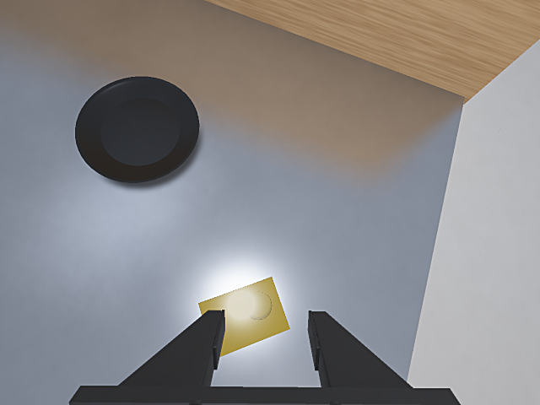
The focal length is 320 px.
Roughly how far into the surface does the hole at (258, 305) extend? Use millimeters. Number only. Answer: 5
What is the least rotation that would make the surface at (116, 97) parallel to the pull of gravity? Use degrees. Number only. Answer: 70
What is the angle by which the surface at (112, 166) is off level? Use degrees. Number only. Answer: 21
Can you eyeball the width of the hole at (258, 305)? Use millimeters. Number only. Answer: 38
